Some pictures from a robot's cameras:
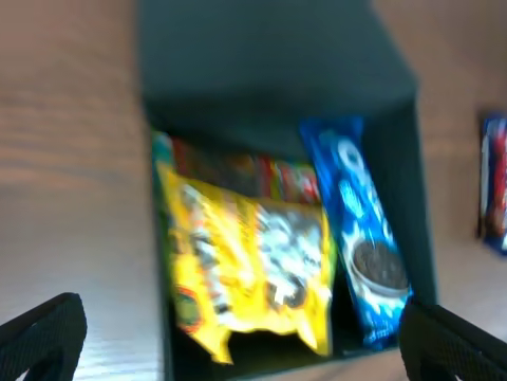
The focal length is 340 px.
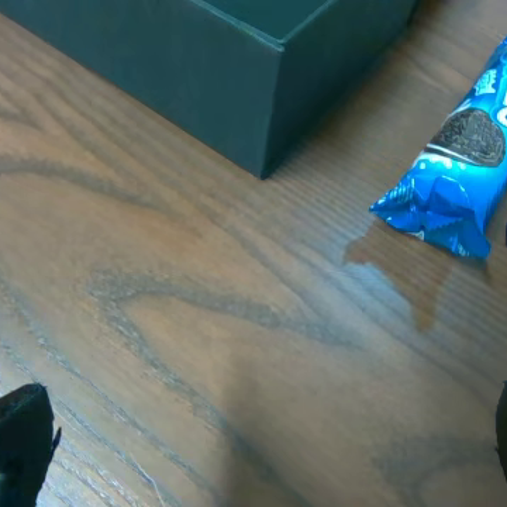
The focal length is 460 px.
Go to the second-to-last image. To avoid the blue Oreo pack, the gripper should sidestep left.
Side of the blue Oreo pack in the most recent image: right.
